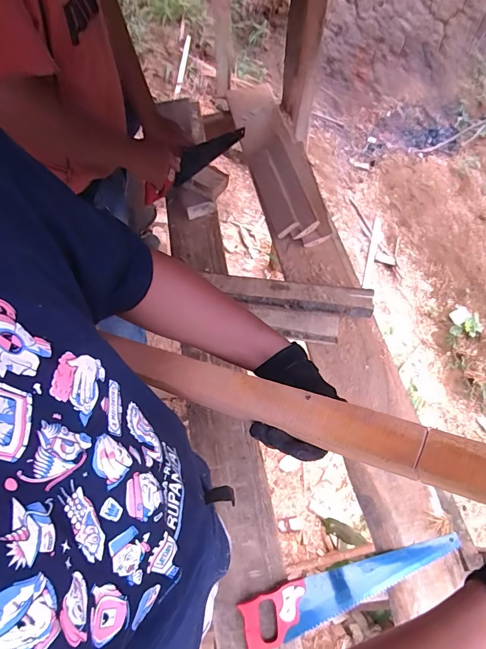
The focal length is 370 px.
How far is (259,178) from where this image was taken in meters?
1.231

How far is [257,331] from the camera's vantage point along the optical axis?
1.565 ft

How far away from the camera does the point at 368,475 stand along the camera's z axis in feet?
2.389

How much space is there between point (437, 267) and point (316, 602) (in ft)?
7.700

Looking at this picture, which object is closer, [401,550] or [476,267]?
[401,550]

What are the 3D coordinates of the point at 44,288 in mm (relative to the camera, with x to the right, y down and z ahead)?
(-138, -21, 270)

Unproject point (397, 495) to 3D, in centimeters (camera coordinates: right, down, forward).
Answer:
(32.3, 35.8, 70.1)

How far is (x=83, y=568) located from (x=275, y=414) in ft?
0.751

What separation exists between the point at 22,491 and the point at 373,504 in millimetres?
702

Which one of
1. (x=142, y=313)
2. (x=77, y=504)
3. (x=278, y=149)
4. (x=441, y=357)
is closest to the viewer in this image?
(x=77, y=504)

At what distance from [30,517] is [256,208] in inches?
93.81

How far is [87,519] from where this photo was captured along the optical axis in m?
0.241

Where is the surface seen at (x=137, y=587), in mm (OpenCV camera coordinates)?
(-87, 216, 265)

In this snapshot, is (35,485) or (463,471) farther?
(463,471)

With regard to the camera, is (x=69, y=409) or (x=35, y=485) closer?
(x=35, y=485)

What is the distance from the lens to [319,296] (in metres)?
0.978

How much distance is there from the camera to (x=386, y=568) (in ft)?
2.080

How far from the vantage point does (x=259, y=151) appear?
4.183 feet

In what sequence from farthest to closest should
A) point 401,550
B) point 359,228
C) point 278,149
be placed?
point 359,228 → point 278,149 → point 401,550

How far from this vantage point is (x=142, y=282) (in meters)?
0.454

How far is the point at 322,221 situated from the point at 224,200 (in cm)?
144.5

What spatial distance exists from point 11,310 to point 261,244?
7.117ft

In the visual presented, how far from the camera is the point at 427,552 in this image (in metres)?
0.648
